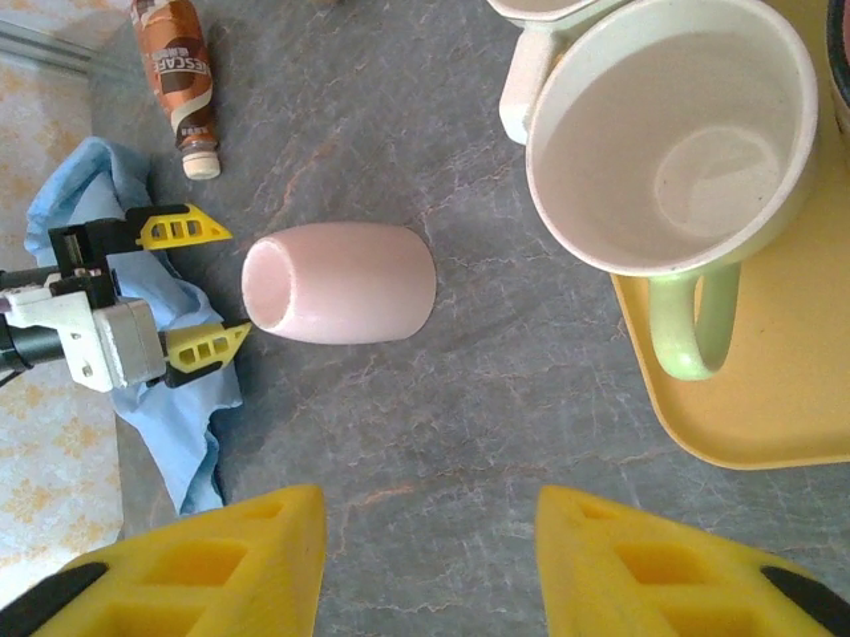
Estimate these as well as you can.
(1) For the light green mug near (679,145) to have a smaller x coordinate than the cream mug near (531,53), which way must the x-axis increase across the image: left or right?
A. left B. right
Solution: A. left
(2) Turning the picture a quarter turn counterclockwise, is the light green mug near (679,145) then below or above the cream mug near (531,53)?
A. below B. above
Solution: B. above
